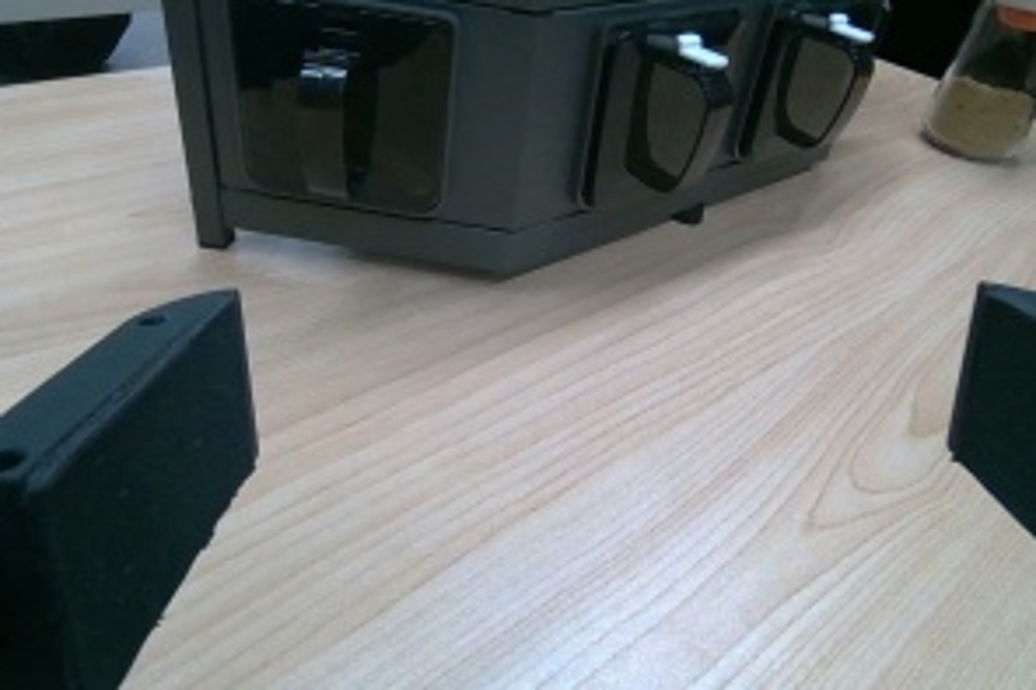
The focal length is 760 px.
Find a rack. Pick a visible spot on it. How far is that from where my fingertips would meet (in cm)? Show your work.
Where the fingertips would meet: pixel (586, 322), depth ≈ 11.4 cm
Rack: pixel (533, 75), depth ≈ 31.9 cm
Ahead = object depth − fingertip depth = 31.9 − 11.4 = 20.5 cm
Right of the fingertips ≈ -0.5 cm
Down from the fingertips ≈ -9.0 cm
Straight-line distance = √(ahead² + right² + down²) = √(20.5² + (-0.5)² + (-9.0)²) = 22.4 cm
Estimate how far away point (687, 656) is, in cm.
22.6
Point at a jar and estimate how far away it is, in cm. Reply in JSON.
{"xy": [1013, 47], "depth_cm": 55.0}
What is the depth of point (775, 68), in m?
0.421
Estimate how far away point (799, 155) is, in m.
0.520
